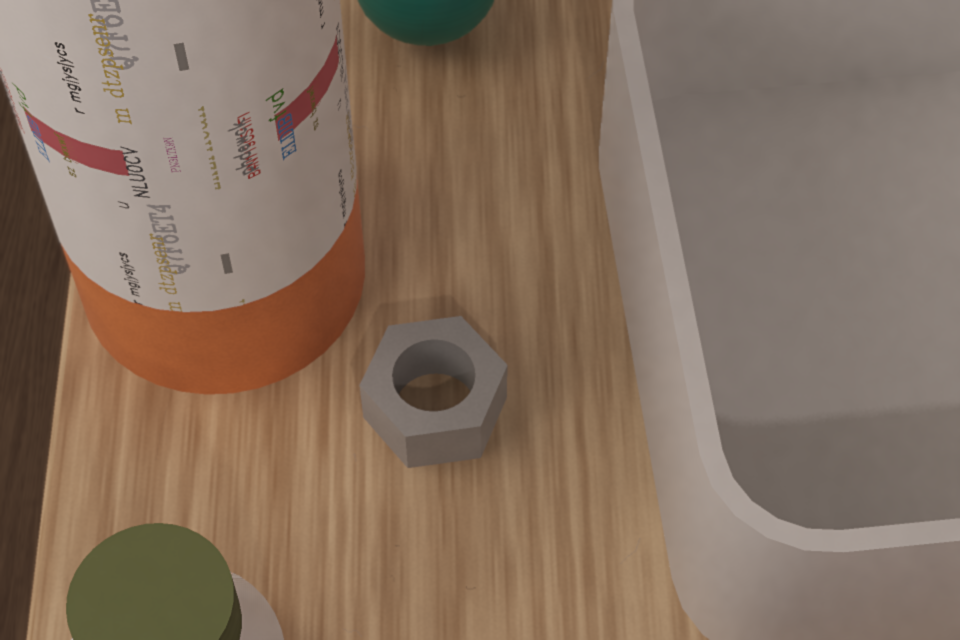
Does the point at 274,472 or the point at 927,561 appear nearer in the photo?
the point at 927,561

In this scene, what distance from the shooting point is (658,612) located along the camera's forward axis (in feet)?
1.40

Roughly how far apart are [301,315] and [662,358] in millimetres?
92

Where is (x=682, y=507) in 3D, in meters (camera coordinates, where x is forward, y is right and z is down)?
(0.405, 0.046, 0.043)

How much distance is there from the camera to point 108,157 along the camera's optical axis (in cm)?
37.5

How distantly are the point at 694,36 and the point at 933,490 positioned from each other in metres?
0.14

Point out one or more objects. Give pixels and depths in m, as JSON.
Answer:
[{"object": "nut", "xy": [434, 356], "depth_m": 0.454}]

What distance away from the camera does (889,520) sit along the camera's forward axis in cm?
43.6

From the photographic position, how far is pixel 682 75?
0.50m

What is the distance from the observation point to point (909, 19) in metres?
0.49

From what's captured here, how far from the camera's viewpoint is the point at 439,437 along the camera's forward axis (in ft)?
1.43

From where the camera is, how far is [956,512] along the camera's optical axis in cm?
43.7

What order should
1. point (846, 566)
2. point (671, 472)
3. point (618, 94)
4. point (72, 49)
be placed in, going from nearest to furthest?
point (72, 49), point (846, 566), point (671, 472), point (618, 94)

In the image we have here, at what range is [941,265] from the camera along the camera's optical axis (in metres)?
0.47

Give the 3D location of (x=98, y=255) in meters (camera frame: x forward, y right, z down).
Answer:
(0.413, -0.088, -0.015)

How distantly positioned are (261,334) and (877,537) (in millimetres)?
159

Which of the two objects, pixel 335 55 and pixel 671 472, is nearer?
pixel 335 55

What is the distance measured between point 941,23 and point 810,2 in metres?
0.04
